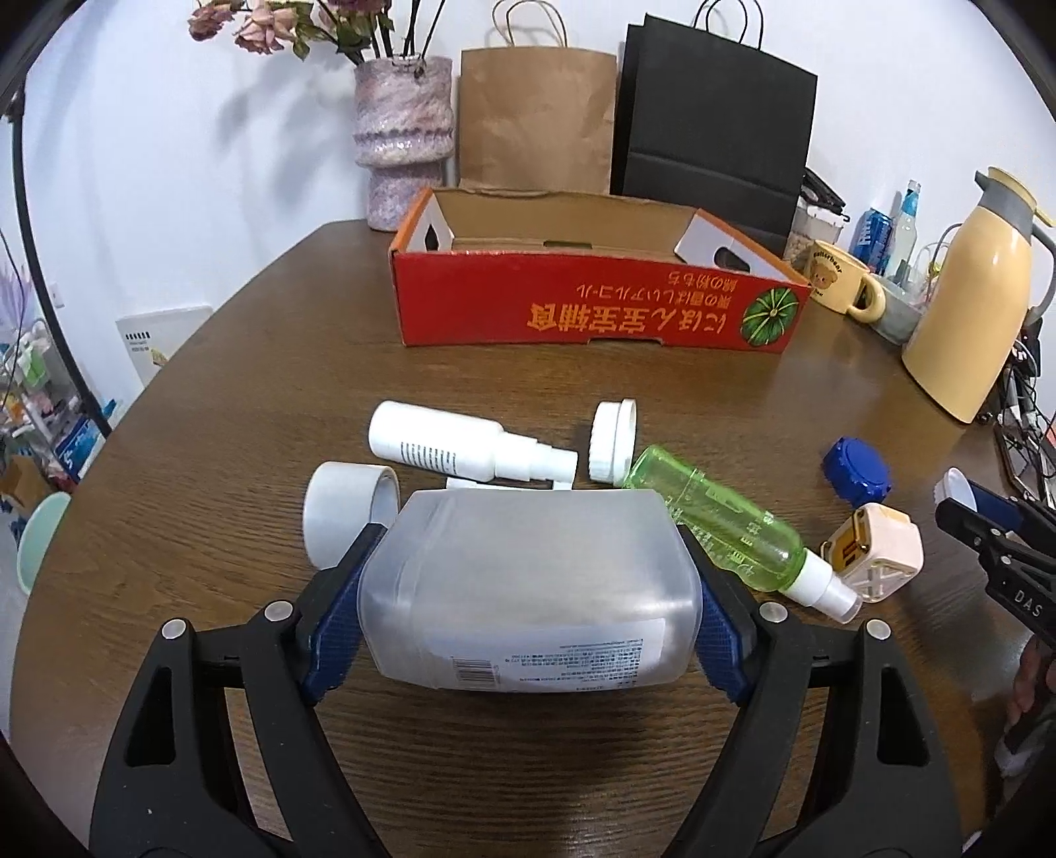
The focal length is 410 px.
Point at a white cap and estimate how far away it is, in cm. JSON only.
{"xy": [614, 427], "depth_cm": 17.2}
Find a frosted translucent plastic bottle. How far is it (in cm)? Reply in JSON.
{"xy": [486, 591], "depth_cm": 8.2}
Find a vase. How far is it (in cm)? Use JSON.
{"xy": [404, 117], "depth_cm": 35.5}
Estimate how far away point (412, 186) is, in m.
0.43
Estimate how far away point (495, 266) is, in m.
0.23
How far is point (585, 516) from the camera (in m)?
0.11
